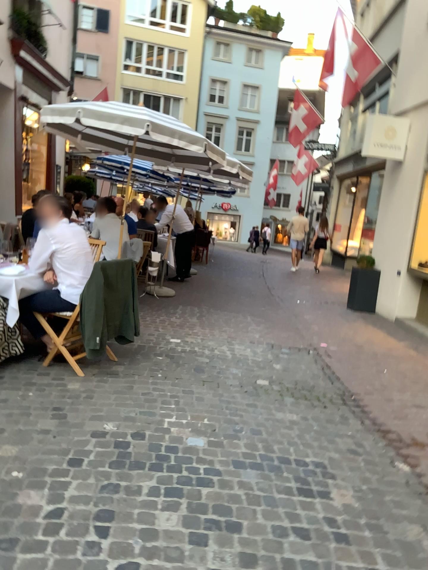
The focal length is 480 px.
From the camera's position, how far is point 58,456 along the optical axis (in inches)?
96.3

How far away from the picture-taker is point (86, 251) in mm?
3855

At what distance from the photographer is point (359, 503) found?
2416mm

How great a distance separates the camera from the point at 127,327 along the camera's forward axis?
403 centimetres

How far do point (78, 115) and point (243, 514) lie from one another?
11.9ft

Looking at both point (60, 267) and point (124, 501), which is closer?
point (124, 501)

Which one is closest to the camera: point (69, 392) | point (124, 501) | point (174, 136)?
point (124, 501)

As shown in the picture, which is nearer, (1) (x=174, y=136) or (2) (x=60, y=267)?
(2) (x=60, y=267)

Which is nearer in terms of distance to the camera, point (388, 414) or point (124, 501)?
point (124, 501)

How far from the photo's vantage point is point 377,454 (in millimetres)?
3008

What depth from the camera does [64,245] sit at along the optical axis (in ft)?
12.2

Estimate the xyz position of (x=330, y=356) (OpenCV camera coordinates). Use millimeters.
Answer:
(1220, 811, 4977)

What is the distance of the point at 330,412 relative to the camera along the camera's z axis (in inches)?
140

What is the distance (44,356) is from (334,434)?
2.26 meters

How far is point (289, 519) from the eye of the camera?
2.19 meters

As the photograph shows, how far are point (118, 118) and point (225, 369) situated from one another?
7.96 ft

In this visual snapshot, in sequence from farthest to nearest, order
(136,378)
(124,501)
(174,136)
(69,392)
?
(174,136) → (136,378) → (69,392) → (124,501)

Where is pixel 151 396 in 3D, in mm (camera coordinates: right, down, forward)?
(-430, 822, 3328)

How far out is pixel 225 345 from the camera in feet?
15.9

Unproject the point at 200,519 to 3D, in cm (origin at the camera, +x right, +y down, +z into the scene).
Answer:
(-6, 106, 210)

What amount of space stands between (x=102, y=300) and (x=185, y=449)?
1461mm

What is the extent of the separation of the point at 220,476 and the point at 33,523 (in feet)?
3.03

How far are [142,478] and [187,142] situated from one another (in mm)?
3146
